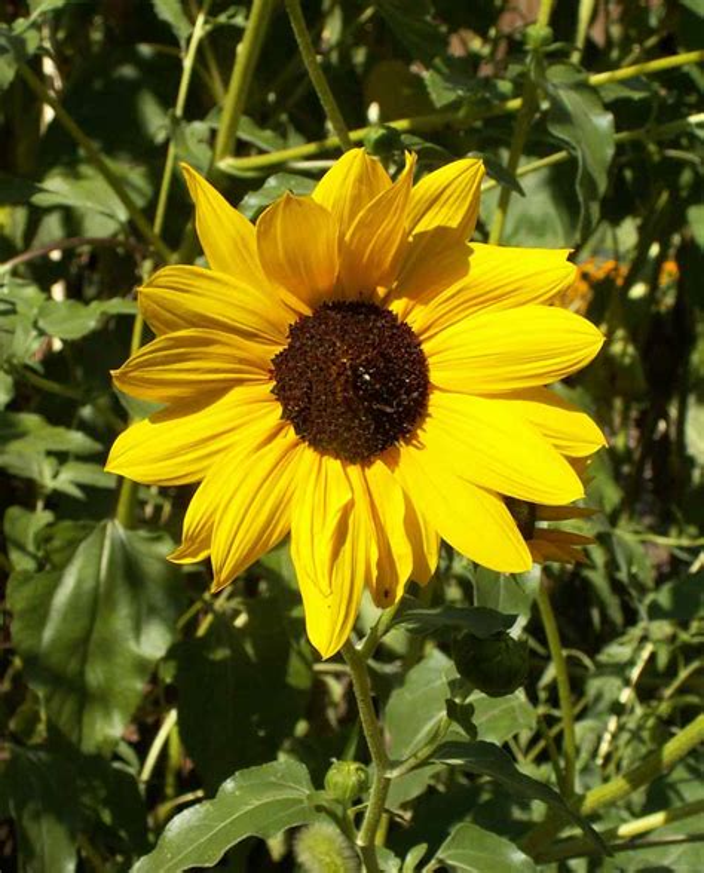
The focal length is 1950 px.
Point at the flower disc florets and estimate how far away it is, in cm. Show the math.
Location: (351, 379)
Edges: (324, 303), (377, 453)
Size in the image = √((377 - 324)² + (453 - 303)²) = 159 px
Real size ≈ 3.1 cm
Distance = focal length × real size / size in the image = 1950 × 3.1 / 159 = 38.0 cm
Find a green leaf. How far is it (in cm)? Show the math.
Location: (95, 631)
Edges: (66, 735), (125, 530)
Size in the image = √((125 - 66)² + (735 - 530)²) = 213 px
Real size ≈ 5.2 cm
Distance = focal length × real size / size in the image = 1950 × 5.2 / 213 = 47.6 cm
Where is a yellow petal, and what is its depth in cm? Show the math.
Location: (331, 548)
Edges: (328, 456), (333, 654)
Size in the image = √((333 - 328)² + (654 - 456)²) = 198 px
Real size ≈ 3.7 cm
Distance = focal length × real size / size in the image = 1950 × 3.7 / 198 = 36.4 cm
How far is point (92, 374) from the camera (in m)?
0.558
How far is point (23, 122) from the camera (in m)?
0.616
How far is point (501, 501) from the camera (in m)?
0.365
